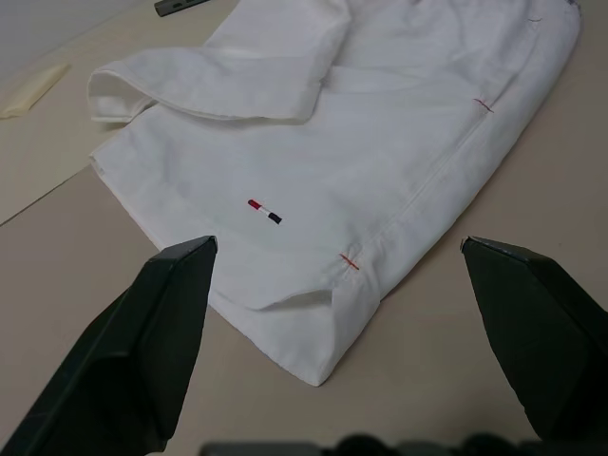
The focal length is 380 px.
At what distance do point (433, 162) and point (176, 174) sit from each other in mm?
157

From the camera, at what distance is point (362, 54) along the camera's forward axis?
0.979ft

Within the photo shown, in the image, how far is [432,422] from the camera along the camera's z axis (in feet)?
0.409

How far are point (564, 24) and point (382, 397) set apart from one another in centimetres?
27.7

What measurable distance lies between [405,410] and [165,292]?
0.101m

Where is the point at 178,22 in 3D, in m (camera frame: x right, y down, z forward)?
(-0.170, -0.284, 0.504)

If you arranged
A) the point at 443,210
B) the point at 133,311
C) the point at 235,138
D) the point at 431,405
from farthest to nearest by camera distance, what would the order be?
1. the point at 235,138
2. the point at 443,210
3. the point at 431,405
4. the point at 133,311

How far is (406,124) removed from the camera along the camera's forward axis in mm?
222

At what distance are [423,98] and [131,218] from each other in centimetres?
19.9

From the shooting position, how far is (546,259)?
7.8 cm

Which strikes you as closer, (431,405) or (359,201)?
(431,405)

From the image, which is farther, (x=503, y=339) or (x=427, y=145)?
(x=427, y=145)

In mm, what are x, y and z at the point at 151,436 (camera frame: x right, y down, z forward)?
(-27, 37, 67)

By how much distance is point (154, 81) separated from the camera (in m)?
0.315

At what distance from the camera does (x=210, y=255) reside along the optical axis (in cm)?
9.8

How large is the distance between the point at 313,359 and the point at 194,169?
0.150m

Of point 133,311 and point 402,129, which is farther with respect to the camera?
point 402,129

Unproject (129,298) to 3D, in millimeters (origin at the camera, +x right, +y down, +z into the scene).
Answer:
(-31, 12, 67)

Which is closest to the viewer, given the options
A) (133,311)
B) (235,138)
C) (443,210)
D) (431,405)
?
(133,311)

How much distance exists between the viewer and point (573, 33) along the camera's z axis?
9.59 inches

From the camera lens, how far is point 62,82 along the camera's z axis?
45.5 cm

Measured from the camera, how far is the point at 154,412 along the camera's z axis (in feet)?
0.214
